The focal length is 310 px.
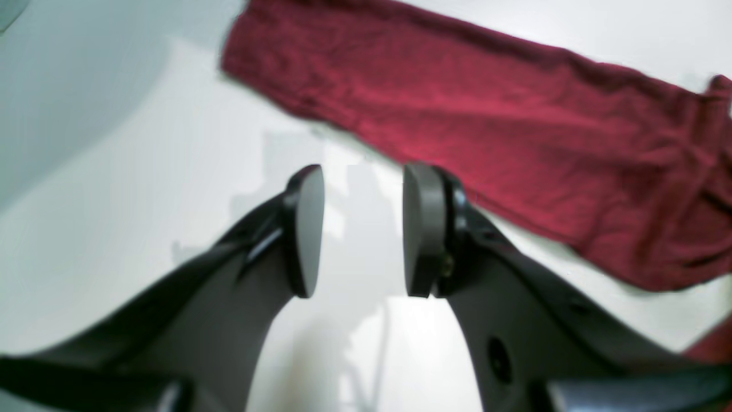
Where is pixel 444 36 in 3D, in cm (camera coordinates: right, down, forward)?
(5.2, -12.5, 22.4)

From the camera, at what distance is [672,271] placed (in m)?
0.188

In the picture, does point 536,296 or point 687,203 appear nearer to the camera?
point 536,296

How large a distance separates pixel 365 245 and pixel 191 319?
14.6cm

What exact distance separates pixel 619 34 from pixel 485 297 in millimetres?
262

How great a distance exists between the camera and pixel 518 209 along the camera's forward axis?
0.202 metres

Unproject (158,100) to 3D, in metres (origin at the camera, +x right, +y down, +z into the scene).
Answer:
(-0.152, -0.077, 0.220)

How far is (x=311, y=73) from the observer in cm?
21.7

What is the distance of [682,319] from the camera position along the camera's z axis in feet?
0.622

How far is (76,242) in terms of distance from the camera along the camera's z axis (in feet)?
0.674

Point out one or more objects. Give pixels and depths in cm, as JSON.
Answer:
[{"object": "sleeve", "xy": [515, 126], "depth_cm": 21.3}]

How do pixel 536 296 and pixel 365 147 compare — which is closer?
pixel 536 296

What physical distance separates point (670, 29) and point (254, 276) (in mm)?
330

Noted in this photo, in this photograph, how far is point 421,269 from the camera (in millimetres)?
92

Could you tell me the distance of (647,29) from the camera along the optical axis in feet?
0.745

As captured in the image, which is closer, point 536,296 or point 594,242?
point 536,296

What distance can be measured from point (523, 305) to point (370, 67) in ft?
0.651

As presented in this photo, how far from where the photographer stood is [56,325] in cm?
19.7
